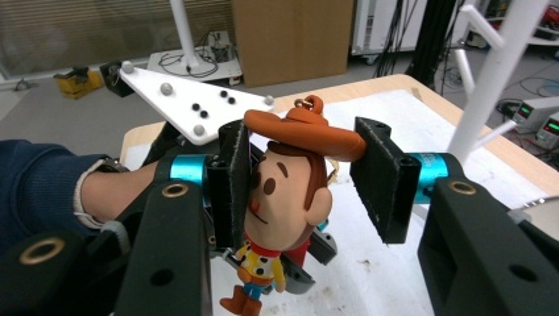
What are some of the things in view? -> A cowboy toy, a table, a person's arm, a cardboard panel and white poles
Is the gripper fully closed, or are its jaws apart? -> Its jaws are apart, with the toy's hat between them.
Can you estimate how far pixel (332, 215) is from the white stand located at (495, 73), in m? Digits only. -> 0.20
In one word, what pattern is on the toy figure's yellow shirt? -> Plaid
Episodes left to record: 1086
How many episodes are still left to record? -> 1086 episodes
